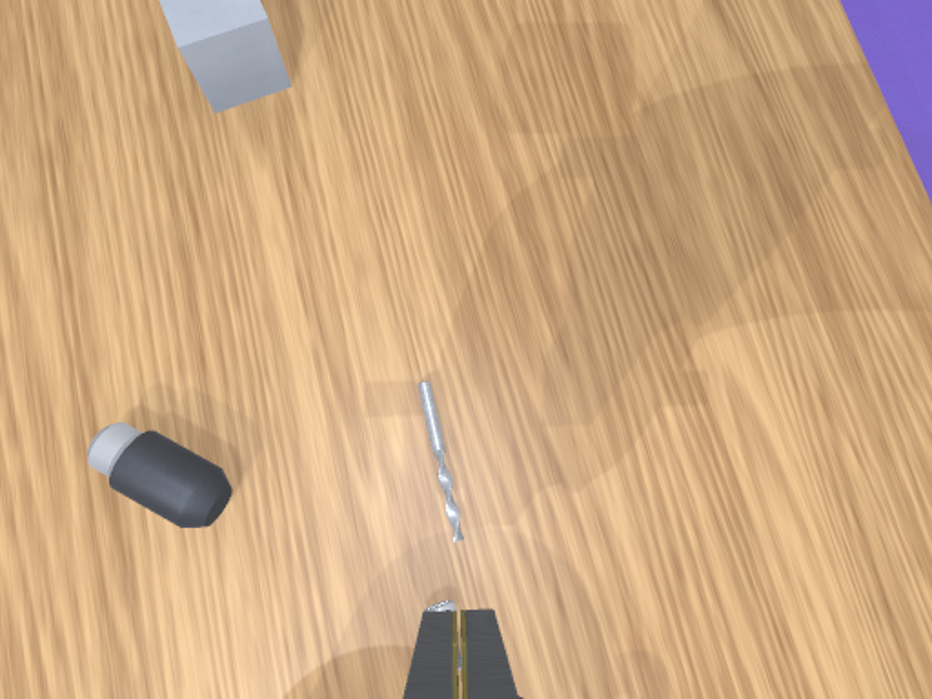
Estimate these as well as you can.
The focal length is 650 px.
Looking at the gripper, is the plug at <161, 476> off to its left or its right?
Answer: Left
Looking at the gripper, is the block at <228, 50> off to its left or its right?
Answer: Left
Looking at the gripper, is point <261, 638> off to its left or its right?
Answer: Left
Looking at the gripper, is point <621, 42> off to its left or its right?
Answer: Right
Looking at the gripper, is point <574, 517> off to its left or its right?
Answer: Right
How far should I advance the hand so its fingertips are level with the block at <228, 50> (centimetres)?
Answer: Roughly 8.7 cm
